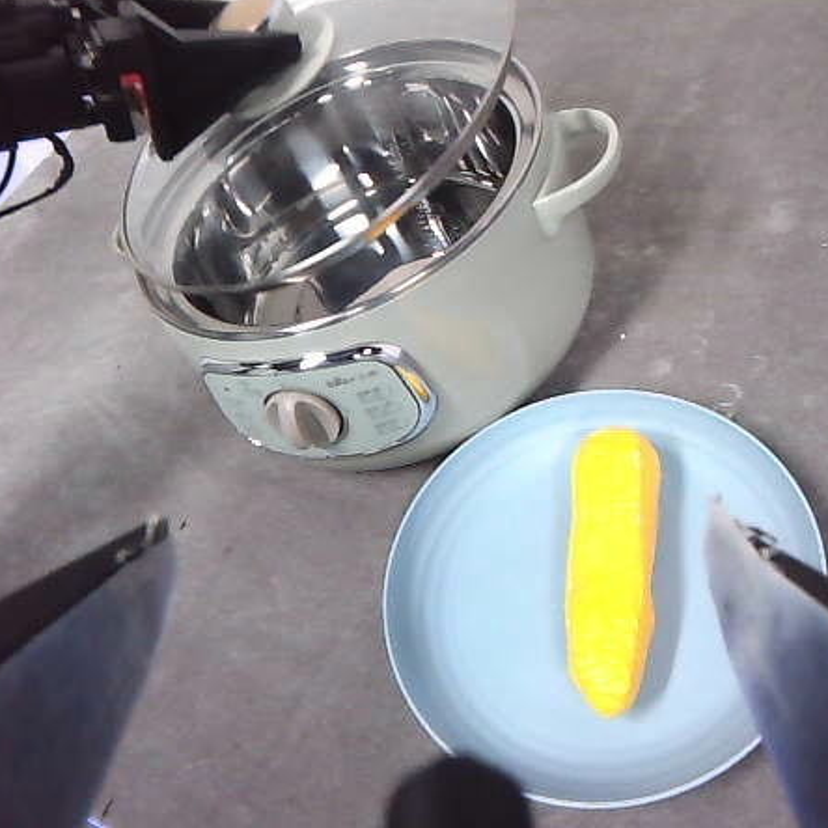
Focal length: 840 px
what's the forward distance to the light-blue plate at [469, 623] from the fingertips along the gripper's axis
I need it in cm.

23.1 centimetres

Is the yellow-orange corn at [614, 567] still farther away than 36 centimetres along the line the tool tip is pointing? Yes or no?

No

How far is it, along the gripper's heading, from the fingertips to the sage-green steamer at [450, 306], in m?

0.273 metres

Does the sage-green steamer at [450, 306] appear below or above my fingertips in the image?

Above

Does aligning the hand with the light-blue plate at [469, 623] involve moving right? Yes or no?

Yes

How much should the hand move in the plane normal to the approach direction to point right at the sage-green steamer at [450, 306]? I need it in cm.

Right by 0.2 centimetres, then down by 3.8 centimetres

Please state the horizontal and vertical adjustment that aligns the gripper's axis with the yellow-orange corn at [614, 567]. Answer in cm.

Right by 7.2 centimetres, then down by 13.5 centimetres

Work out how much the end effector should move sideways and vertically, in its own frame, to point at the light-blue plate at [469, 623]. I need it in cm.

Right by 1.1 centimetres, then down by 18.5 centimetres

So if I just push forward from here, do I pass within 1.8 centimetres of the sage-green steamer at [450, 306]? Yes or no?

No

